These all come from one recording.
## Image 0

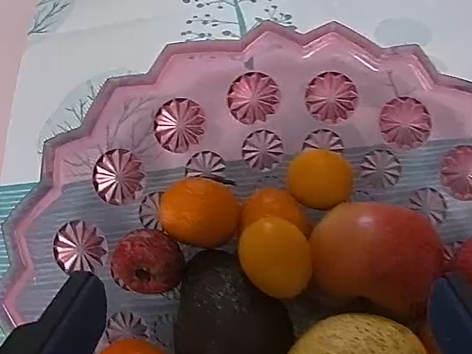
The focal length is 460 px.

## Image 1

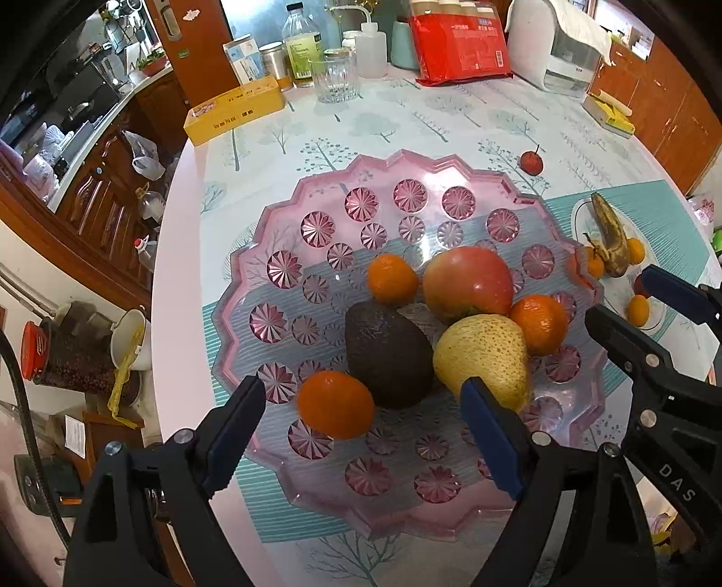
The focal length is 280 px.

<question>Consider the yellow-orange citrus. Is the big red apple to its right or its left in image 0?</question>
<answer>right</answer>
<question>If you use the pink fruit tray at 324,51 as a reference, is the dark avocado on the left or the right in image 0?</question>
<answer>left</answer>
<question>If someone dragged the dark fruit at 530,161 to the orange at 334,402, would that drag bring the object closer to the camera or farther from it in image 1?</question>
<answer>closer</answer>
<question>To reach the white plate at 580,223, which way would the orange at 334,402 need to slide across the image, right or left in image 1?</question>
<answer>right</answer>
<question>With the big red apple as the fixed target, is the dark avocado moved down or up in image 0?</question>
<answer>up</answer>
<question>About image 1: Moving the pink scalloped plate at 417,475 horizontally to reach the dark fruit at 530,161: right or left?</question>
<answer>right</answer>
